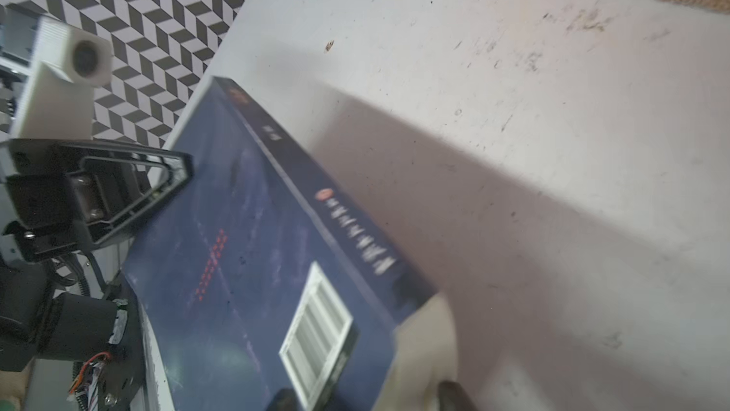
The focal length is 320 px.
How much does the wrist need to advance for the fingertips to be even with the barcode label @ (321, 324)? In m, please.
0.018m.

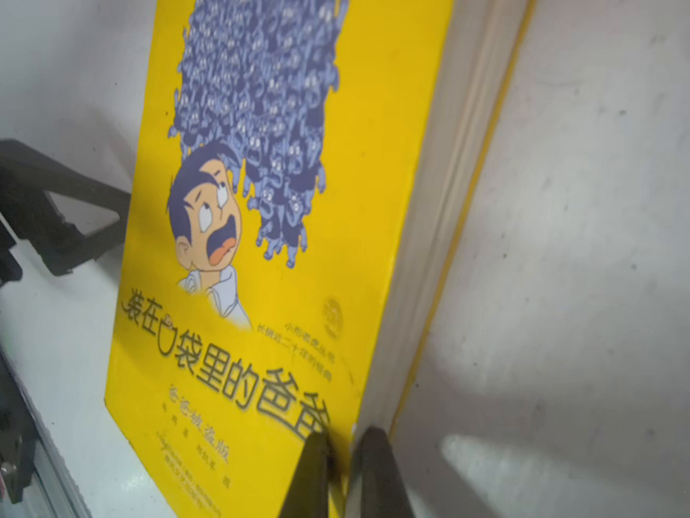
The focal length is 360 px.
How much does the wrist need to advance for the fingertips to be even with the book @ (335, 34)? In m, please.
0.034m.

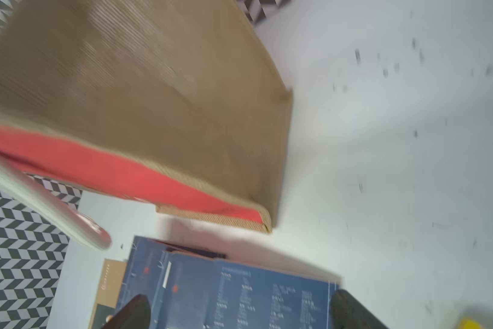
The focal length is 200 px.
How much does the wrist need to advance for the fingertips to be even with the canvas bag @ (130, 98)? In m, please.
0.084m.

